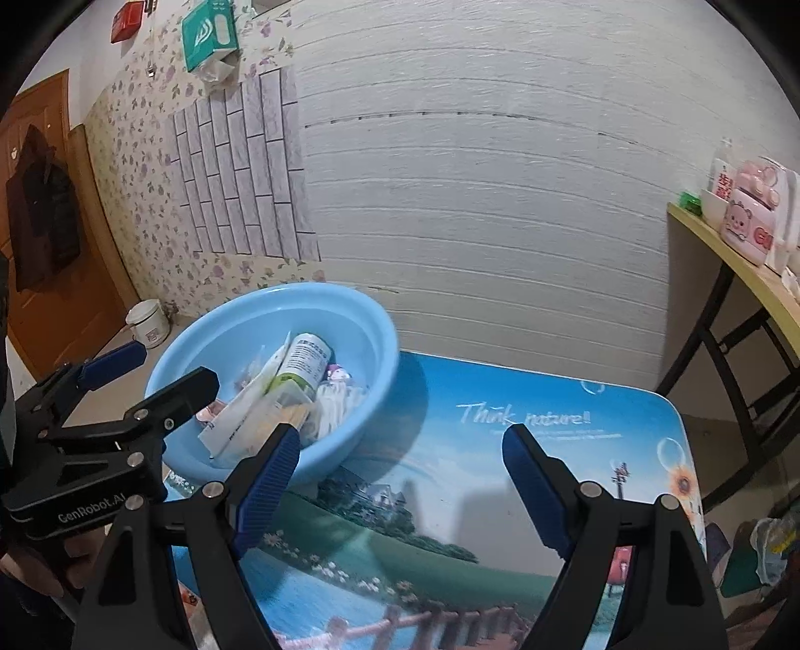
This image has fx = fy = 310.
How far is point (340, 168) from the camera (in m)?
0.66
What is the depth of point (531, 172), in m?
0.54
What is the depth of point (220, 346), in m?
0.32
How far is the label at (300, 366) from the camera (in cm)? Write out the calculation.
Actual size ≈ 4.6 cm
Opposite edges: (284, 358), (322, 377)
Apparent size = √((322 - 284)² + (377 - 358)²) = 42 px
Depth = focal length · actual size / apparent size = 310 · 4.6 / 42 = 34.0 cm
